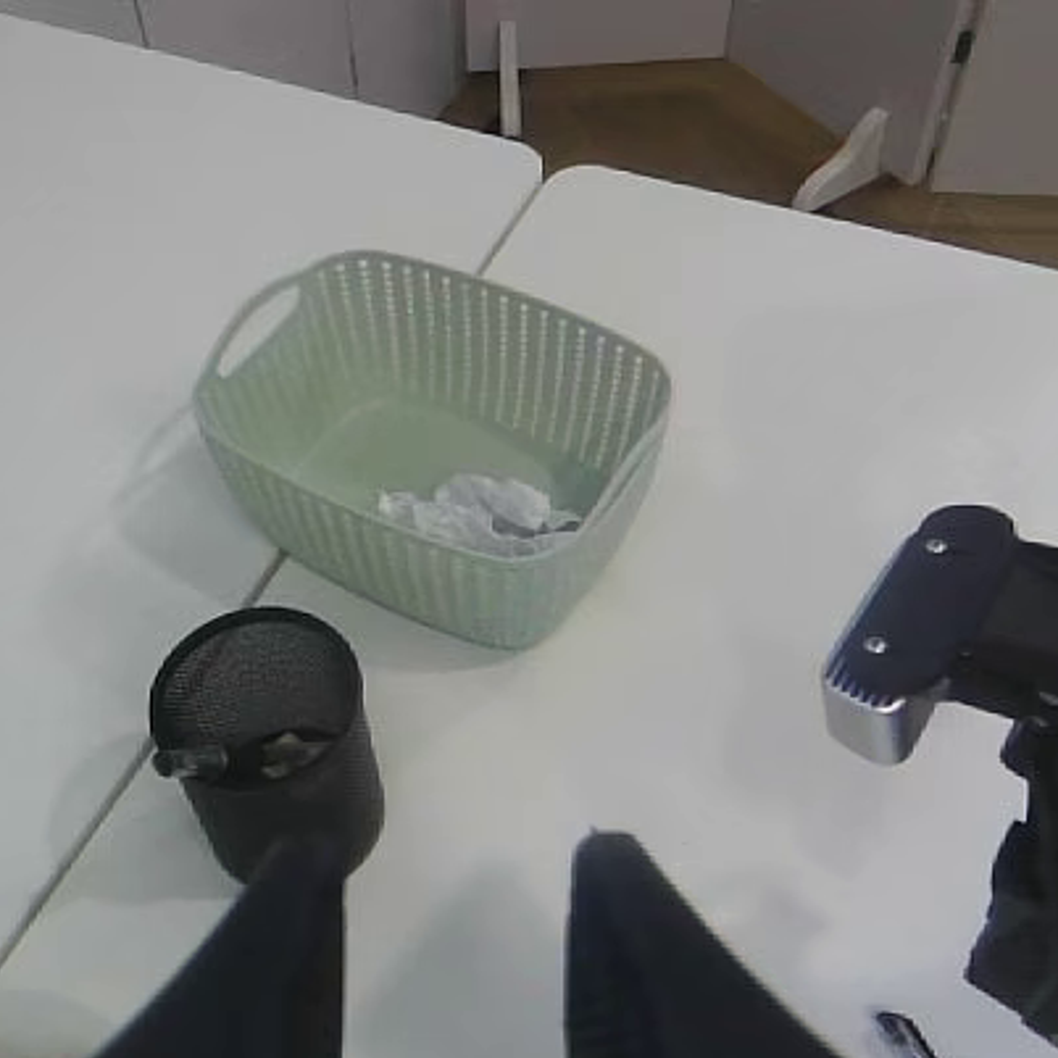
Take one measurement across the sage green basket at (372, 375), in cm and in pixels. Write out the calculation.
Actual size: about 17.0 cm
Edges: (354, 591), (490, 286)
Apparent size = sqrt((490 - 354)^2 + (591 - 286)^2) = 334 px
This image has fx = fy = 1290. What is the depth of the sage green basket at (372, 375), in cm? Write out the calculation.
Depth = focal length * actual size / apparent size = 1290 * 17.0 / 334 = 65.7 cm
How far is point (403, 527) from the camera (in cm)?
55.7
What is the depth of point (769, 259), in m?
0.781
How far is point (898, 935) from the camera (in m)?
0.533
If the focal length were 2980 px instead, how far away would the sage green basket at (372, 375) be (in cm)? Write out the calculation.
Depth = focal length * actual size / apparent size = 2980 * 17.0 / 334 = 151.7 cm
